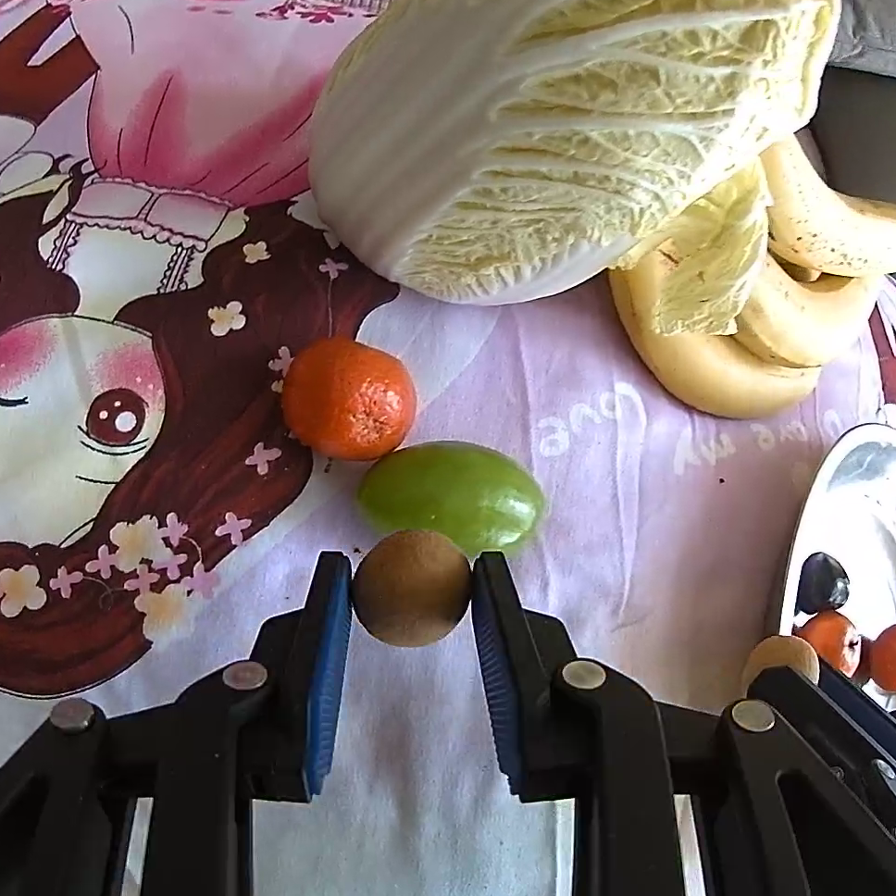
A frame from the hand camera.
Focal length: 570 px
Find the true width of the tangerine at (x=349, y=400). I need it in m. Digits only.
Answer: 0.040
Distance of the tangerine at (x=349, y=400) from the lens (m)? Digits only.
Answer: 0.158
